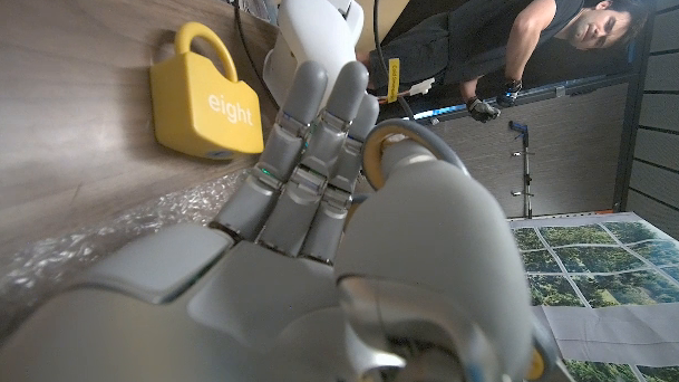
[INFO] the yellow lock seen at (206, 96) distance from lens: 153 millimetres
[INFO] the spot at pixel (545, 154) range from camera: 1701 millimetres
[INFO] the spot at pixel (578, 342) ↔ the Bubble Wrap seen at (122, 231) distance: 833 millimetres
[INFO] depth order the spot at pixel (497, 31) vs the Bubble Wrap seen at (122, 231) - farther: the spot at pixel (497, 31)
